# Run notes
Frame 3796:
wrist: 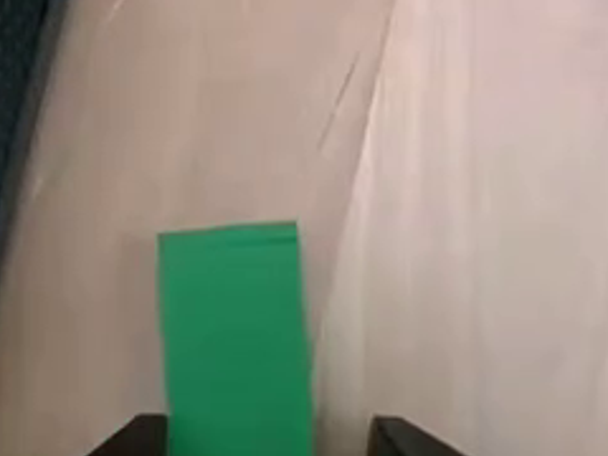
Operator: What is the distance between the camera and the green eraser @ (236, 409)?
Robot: Maybe 4.4 inches.
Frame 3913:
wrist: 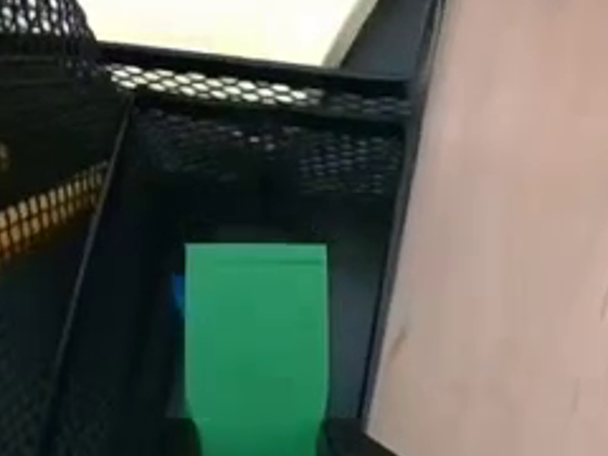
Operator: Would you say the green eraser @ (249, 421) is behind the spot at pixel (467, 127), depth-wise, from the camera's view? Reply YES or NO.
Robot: NO
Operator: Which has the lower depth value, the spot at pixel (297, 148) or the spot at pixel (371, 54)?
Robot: That would be the spot at pixel (297, 148).
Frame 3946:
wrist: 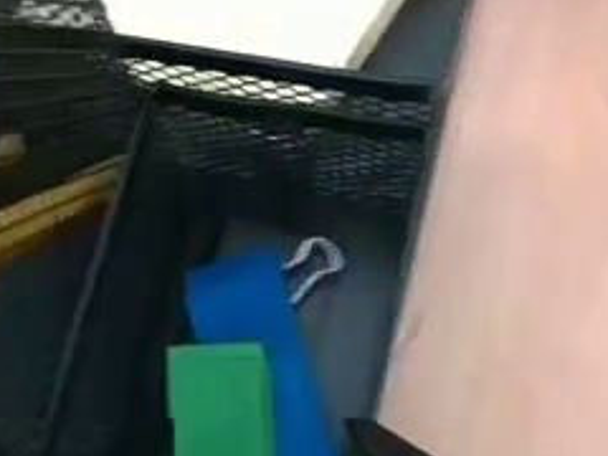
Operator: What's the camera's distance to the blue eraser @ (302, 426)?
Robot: Around 6.5 inches.
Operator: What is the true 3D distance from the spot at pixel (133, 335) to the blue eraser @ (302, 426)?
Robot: It's about 1.5 inches.
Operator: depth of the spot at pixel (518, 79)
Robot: Its depth is about 7.8 inches.
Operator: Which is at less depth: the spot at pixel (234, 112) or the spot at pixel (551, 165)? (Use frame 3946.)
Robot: Should be the spot at pixel (234, 112).
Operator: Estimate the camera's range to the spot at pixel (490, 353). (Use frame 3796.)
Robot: 4.7 inches.
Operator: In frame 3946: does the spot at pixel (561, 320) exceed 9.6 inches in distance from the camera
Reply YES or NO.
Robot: NO
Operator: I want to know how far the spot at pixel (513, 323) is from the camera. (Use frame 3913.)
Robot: About 7.0 inches.
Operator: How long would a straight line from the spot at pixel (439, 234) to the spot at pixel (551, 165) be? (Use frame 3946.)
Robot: I get 1.1 inches.
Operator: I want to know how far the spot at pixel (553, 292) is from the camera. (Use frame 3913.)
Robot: 7.1 inches from the camera.
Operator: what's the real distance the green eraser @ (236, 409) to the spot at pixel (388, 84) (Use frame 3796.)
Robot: approx 2.1 inches
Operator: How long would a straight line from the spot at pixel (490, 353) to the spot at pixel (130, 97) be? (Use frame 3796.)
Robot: Somewhere around 2.6 inches.
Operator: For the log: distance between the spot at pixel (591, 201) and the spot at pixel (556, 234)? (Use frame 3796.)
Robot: Looks like 0.3 inches.
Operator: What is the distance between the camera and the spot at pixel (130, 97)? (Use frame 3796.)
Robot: It's roughly 5.1 inches from the lens.
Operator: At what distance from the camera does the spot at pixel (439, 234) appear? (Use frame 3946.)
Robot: That's 7.3 inches.
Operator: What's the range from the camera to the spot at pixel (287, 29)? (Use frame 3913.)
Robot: It's about 7.3 inches away.
